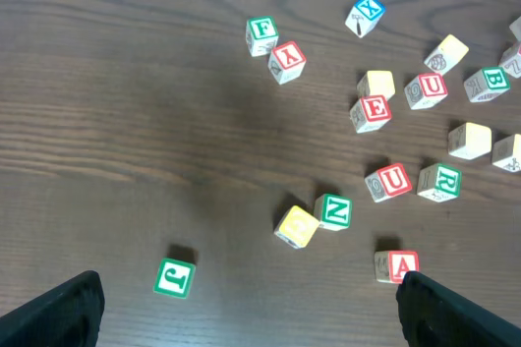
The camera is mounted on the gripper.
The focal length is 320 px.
To push the cube at pixel <449, 52> away from the yellow block at pixel <299, 225>, which side of the cube at pixel <449, 52> does my hand go on, right or left, from the camera's view? Answer in JSON. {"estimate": "left"}
Which side of the cube at pixel <449, 52> would you tap to send it toward the middle of the picture, left or right? Answer in JSON. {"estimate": "right"}
